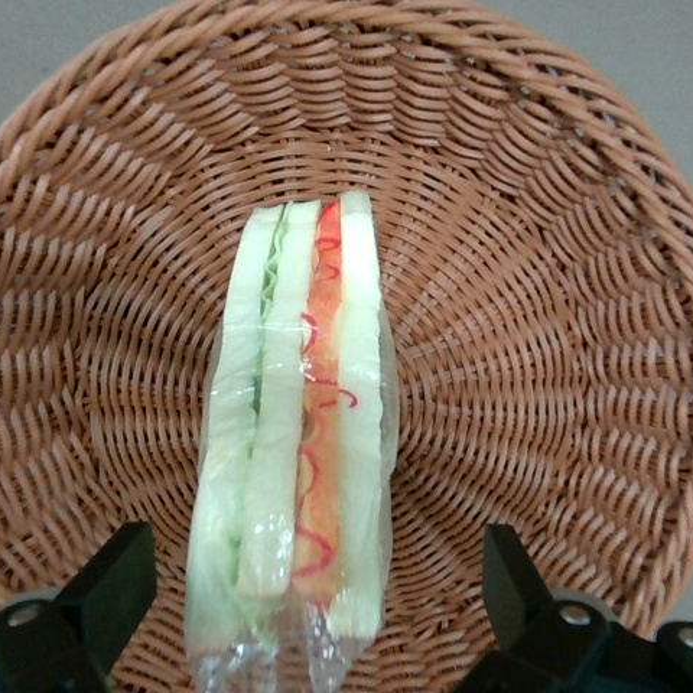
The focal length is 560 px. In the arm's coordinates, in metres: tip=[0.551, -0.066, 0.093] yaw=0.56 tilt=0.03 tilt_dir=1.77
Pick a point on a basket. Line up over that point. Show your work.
Basket: at (592, 332)
Spot straight below the gripper: (323, 533)
Error right in the image ≈ 0.110 m
Error up in the image ≈ 0.049 m
Image right, in the arm's axes = (cos(yaw), sin(yaw)) = (cos(0.56), sin(0.56)) = (0.847, 0.531)
Image up, in the arm's axes = (-sin(yaw), cos(yaw)) = (-0.531, 0.847)
Move = error right × image right + error up × image up = 0.110 × (0.847, 0.531) + 0.049 × (-0.531, 0.847) = (0.067, 0.100) m
New position = tip + move = (0.551, -0.066) + (0.067, 0.100) = (0.618, 0.034) m
Distance to move = √(0.067² + 0.100²) = 0.120 m
Lined up already (within 0.02 m)? 0.120 ≥ 0.02, so no
